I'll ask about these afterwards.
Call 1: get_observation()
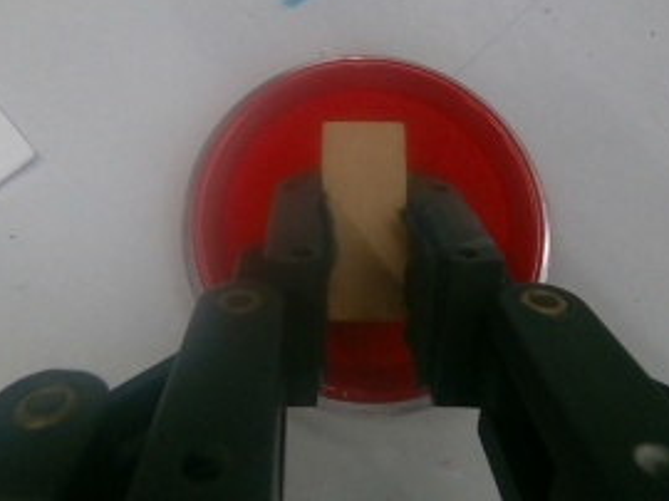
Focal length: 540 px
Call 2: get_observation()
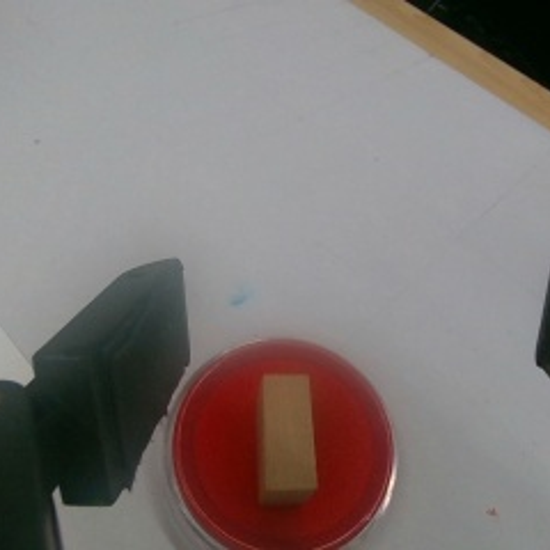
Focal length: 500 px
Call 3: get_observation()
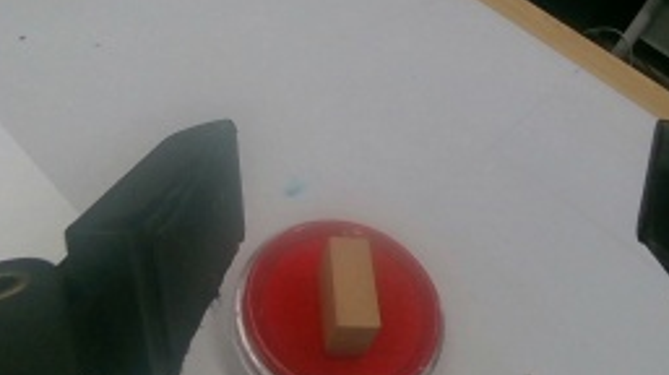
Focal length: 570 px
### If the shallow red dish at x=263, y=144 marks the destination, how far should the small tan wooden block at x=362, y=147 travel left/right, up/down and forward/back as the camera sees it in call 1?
Left: 2.0 cm; up: 0.4 cm; forward: 2.9 cm.

